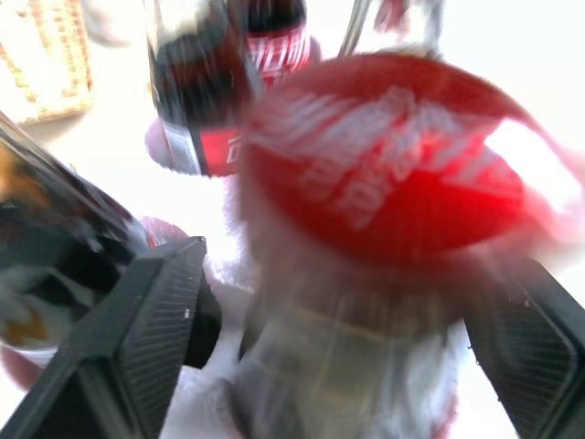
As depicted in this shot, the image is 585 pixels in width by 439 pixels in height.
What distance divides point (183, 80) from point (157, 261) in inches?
3.87

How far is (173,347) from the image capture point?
0.08 metres

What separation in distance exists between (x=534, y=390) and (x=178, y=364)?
71 millimetres

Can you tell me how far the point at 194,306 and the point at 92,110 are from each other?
0.34m

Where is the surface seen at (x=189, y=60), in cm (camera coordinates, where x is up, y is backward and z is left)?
(6.4, -14.2, 4.1)

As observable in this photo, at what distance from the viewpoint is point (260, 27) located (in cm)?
20.2

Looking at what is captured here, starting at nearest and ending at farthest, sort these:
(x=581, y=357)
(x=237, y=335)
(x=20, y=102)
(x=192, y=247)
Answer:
(x=581, y=357) < (x=192, y=247) < (x=237, y=335) < (x=20, y=102)

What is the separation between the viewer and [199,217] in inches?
6.21

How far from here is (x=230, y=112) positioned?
158 mm

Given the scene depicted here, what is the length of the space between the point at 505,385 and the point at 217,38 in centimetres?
14.8

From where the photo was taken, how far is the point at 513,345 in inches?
2.85

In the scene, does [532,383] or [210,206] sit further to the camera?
[210,206]

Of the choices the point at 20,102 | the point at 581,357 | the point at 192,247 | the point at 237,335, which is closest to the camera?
the point at 581,357

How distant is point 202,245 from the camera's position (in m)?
0.09

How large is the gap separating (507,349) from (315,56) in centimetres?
20.6

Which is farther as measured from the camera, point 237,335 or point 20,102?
point 20,102

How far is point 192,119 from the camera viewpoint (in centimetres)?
15.5

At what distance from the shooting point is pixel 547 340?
0.06 meters

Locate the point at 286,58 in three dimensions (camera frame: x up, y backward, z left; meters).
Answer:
(0.098, -0.216, 0.003)

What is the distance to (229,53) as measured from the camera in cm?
14.9

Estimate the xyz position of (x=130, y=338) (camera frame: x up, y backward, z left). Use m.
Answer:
(-0.019, -0.058, 0.026)

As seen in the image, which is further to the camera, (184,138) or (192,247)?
(184,138)
